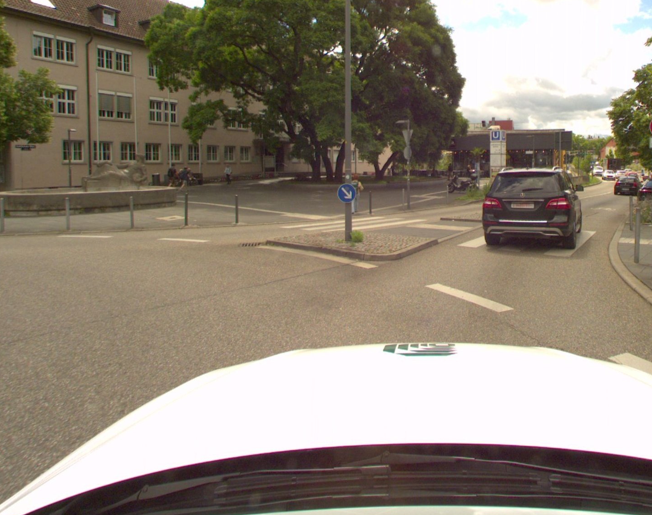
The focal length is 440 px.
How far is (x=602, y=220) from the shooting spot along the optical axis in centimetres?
1369

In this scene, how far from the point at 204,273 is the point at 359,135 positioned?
1932 cm

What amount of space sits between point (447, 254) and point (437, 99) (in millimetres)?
22895

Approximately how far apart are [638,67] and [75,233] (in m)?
17.7

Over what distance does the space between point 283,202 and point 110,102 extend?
21216 millimetres

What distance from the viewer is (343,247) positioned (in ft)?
31.2

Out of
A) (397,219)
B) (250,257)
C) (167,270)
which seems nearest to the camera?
(167,270)

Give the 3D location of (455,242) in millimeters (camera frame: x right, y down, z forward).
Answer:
(3071, -308, 10074)

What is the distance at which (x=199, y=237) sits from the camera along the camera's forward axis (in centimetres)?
1237

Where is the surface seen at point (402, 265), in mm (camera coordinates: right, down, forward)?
(1369, 144, 7663)

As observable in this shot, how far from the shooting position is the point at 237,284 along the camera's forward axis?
6883 millimetres

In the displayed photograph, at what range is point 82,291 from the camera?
6.97 metres

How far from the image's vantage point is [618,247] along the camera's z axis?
8414mm

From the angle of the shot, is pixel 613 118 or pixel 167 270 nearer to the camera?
pixel 167 270

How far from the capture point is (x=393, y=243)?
30.6 ft

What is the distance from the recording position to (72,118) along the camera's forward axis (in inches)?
1329

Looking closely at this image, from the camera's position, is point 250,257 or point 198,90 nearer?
point 250,257

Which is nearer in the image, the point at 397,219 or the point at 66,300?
the point at 66,300

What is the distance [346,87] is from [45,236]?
16.2m

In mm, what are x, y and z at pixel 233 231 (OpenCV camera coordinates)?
(-2525, -796, 13547)

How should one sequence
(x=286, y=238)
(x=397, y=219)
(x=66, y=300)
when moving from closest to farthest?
(x=66, y=300) → (x=286, y=238) → (x=397, y=219)

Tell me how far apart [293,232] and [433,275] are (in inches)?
265

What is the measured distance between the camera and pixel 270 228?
1415 centimetres
